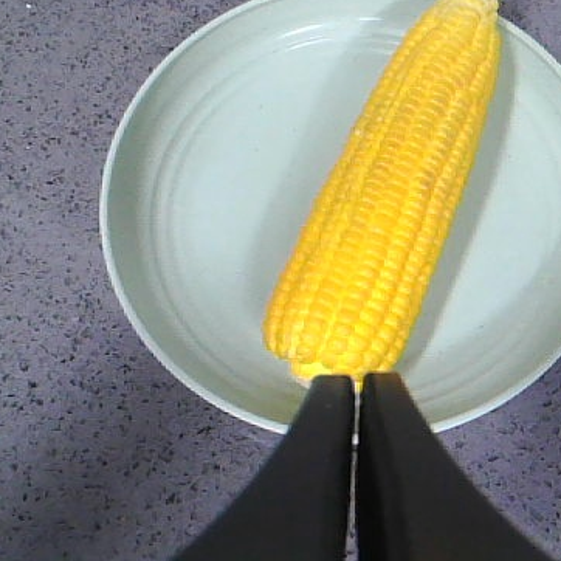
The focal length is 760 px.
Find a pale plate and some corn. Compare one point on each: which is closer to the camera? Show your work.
Pale plate: pixel (230, 138), depth ≈ 32.4 cm
Corn: pixel (347, 298), depth ≈ 25.4 cm
Comparison: 25.4 < 32.4
Closer: corn
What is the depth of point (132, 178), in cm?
30.3
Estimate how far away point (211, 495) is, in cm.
27.7
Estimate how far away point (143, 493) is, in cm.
27.7
